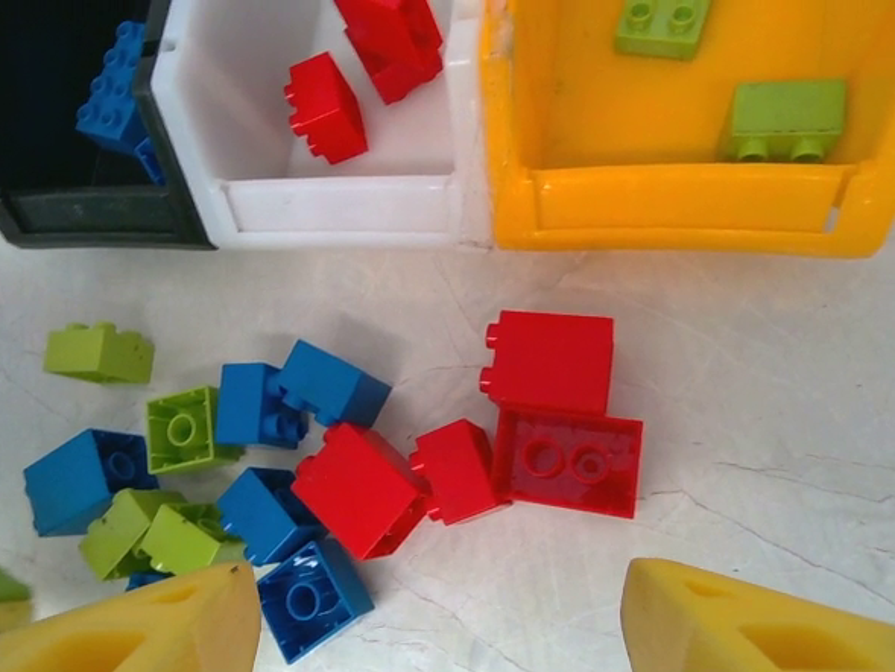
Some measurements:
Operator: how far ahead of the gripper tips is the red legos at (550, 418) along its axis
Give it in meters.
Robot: About 0.108m
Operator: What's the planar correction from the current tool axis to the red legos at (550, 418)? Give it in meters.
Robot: Right: 0.040m / down: 0.034m
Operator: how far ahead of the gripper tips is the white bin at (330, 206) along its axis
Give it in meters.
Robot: About 0.161m
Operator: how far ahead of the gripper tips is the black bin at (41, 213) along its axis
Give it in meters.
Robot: About 0.208m
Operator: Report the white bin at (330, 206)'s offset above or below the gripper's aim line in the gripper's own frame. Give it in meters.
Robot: Up: 0.027m
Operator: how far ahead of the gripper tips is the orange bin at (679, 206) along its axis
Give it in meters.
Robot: About 0.124m
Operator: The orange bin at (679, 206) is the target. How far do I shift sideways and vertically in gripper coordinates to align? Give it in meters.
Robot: Right: 0.078m / up: 0.035m
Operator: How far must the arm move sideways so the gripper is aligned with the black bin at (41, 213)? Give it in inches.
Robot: Left: 7.1in
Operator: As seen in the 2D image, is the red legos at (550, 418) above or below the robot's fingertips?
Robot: Above
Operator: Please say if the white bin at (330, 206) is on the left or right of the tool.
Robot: Left
